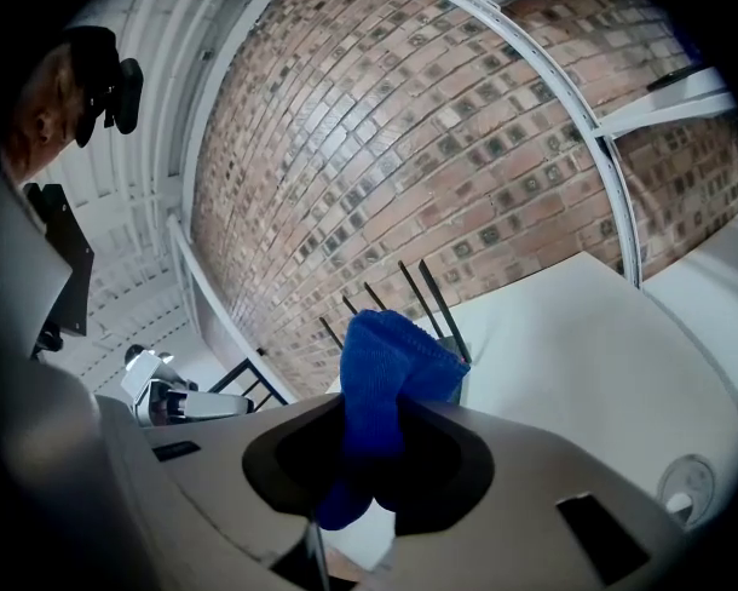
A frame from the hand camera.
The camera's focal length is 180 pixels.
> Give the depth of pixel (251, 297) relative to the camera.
Approx. 1255mm.
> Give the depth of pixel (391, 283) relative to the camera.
Approx. 630mm.
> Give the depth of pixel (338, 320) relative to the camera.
Approx. 863mm.
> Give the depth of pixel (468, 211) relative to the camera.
Approx. 414mm.
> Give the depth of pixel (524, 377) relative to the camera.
Approx. 214mm.
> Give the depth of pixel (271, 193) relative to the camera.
Approx. 700mm.
